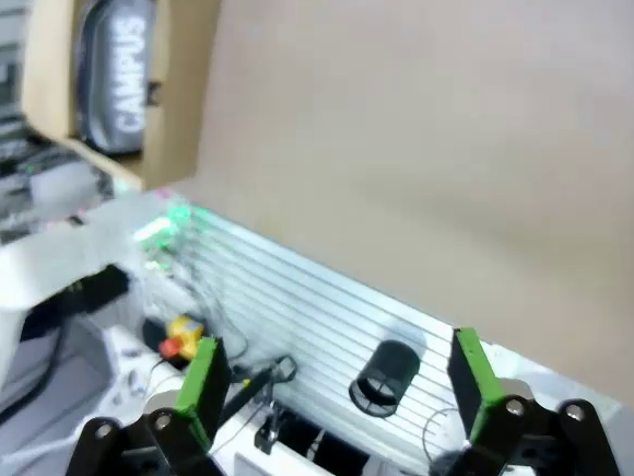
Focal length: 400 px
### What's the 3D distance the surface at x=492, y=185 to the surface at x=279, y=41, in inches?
approximately 9.6in

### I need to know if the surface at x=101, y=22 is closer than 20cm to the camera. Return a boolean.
false

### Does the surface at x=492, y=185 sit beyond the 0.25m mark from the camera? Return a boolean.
true

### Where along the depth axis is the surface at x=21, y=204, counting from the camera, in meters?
approximately 2.060m

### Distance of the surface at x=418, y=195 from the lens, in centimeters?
approximately 35.7cm

